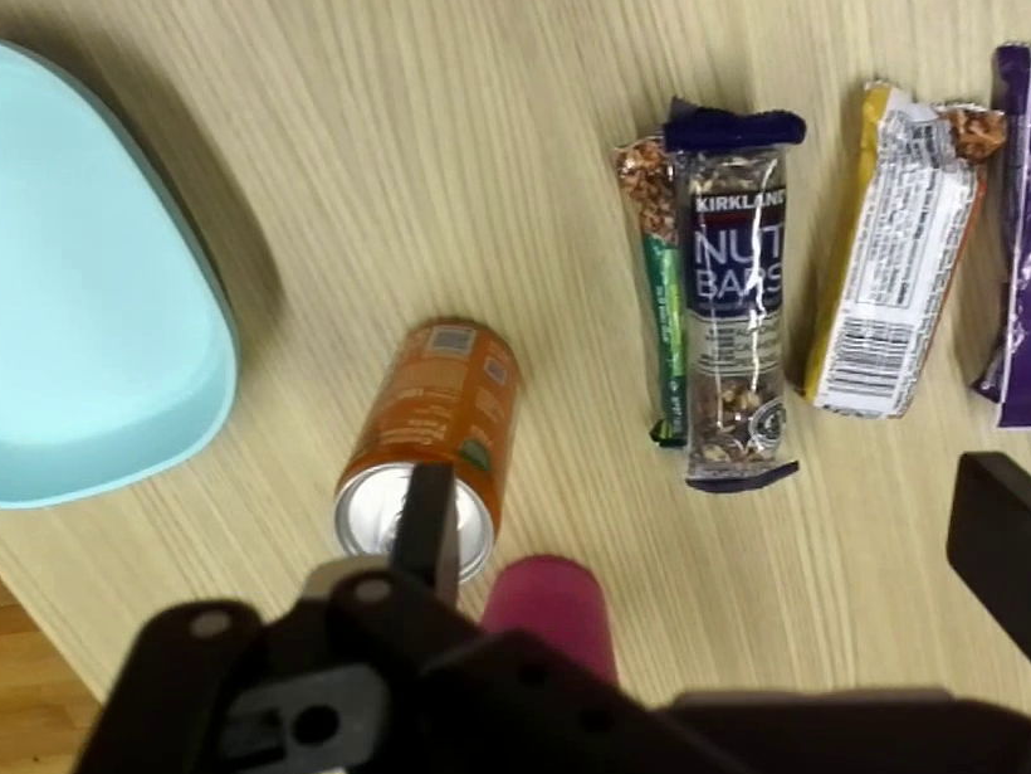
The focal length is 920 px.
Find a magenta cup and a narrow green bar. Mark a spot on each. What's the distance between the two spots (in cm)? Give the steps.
Magenta cup: at (556, 616), depth ≈ 40.4 cm
Narrow green bar: at (667, 326), depth ≈ 35.0 cm
Offset across the image ≈ 12.9 cm
Depth offset = 40.4 - 35.0 = 5.4 cm
Total distance = √(offset across the image² + depth offset²) = √(12.9² + 5.4²) = 14.0 cm
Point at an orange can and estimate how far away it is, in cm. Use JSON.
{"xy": [443, 402], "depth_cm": 32.2}
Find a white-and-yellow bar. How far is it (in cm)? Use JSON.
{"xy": [895, 263], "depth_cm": 33.2}
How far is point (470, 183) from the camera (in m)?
0.351
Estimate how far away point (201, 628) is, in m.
0.106
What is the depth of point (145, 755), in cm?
8.8
